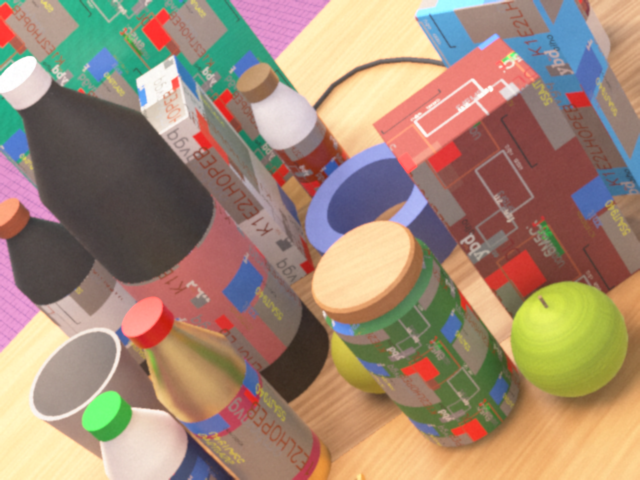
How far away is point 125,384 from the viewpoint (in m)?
0.980

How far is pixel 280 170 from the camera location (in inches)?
47.09

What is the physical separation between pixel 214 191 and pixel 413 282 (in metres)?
0.265

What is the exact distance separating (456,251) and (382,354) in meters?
0.211

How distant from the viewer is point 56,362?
1.025 meters

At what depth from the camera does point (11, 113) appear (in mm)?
1052

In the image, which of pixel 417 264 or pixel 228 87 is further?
pixel 228 87

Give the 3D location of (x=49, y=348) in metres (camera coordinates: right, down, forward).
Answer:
(-0.238, 0.095, 1.230)

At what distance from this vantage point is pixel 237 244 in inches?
37.73

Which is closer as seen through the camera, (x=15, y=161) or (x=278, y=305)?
(x=278, y=305)

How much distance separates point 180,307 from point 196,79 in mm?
250

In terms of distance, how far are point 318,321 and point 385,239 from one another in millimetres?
213

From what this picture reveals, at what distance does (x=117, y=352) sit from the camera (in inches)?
38.70

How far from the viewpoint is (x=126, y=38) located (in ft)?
3.549

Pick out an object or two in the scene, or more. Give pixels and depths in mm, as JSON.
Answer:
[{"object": "bottle", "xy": [291, 128], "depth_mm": 1068}]

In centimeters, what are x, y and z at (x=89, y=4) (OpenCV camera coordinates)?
(-17.4, -17.8, 105.7)

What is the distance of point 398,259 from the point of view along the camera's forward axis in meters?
0.821

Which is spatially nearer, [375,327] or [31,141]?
[375,327]
